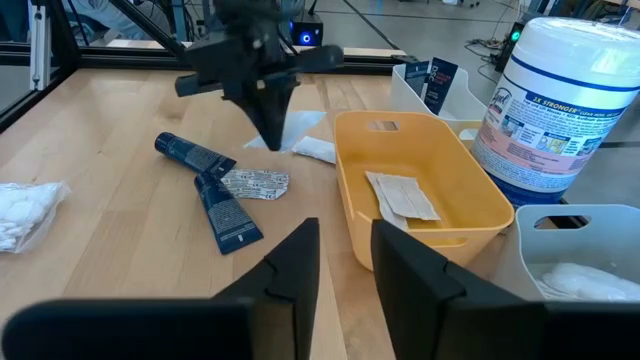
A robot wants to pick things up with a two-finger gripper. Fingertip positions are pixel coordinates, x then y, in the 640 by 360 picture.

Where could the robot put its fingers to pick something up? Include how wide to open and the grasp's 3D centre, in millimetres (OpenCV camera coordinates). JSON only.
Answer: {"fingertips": [[196, 222], [243, 200]], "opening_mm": 57, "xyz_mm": [-107, 37, 357]}

